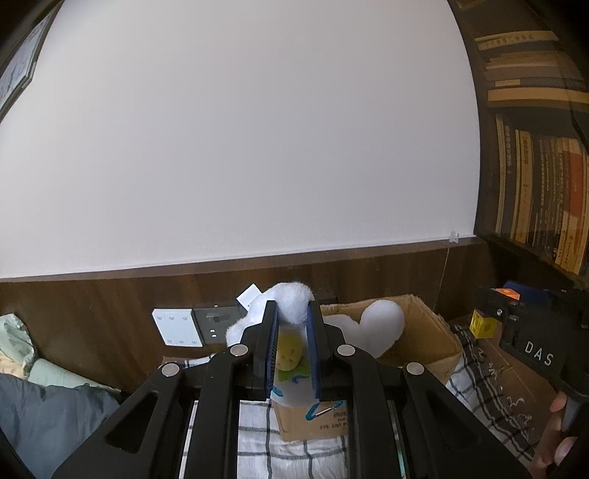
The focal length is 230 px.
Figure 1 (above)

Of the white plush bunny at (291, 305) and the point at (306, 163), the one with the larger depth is the point at (306, 163).
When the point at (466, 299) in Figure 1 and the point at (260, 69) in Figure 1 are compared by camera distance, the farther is the point at (466, 299) in Figure 1.
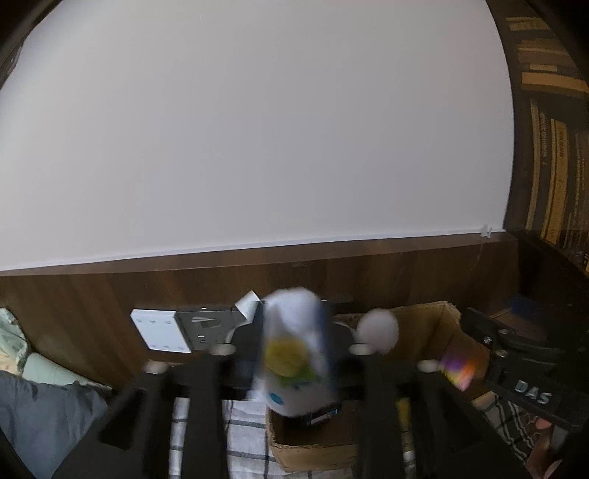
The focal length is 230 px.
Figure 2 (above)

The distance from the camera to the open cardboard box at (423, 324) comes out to 25.6 centimetres.
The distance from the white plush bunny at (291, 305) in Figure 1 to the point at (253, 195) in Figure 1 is 27.4 centimetres.
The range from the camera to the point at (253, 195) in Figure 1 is 35.4 centimetres.
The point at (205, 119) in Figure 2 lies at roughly 22.9 centimetres from the camera.
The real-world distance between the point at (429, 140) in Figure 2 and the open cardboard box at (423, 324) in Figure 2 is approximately 25.9 centimetres.
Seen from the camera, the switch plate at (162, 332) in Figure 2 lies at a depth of 29.8 centimetres.
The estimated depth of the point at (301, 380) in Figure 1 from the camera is 11.9 centimetres.
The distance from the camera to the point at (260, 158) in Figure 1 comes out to 33.4 centimetres.
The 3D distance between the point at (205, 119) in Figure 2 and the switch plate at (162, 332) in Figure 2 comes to 31.2 centimetres.
